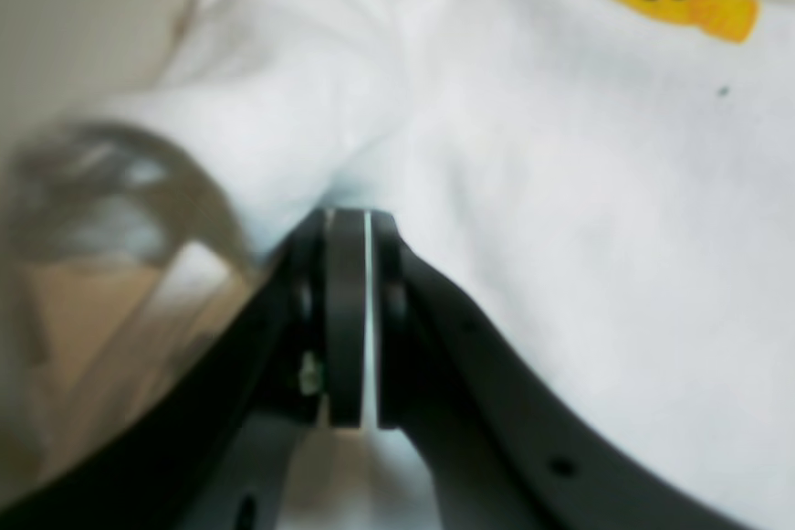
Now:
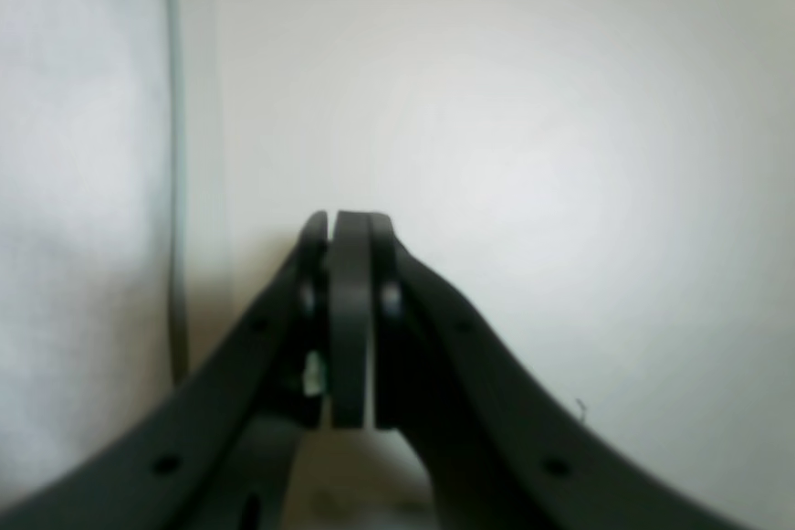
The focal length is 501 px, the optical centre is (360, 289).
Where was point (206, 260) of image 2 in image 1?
[772, 507]
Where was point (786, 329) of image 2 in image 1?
out of view
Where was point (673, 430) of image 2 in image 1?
out of view
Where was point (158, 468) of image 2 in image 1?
on the gripper
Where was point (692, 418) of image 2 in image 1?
out of view
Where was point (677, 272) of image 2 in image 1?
out of view
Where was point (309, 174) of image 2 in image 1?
out of view
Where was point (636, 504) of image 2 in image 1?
on the gripper
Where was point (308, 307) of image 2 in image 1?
on the gripper
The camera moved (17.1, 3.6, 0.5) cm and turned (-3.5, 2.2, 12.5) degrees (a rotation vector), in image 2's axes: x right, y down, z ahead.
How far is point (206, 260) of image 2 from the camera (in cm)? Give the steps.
In image 1: (772, 507)
Lens distortion: small
With the camera's turn undone = (772, 507) rotated by (3.5, -2.2, -12.5) degrees = (766, 379)
Disparity in x = 766 - 206 = 560 px
Pixels from centre = 766 - 360 = 406 px
Depth = (focal length · move right - pixels from centre · move ahead) / disparity = (501 · 17.1 - 406 · 0.5) / 560 = (8567.1 - 203) / 560 = 8364.1 / 560 = 14.9 cm
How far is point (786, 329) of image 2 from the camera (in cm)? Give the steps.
In image 1: out of view, so can't triangulate
Estimated depth ≈ 14.4 cm
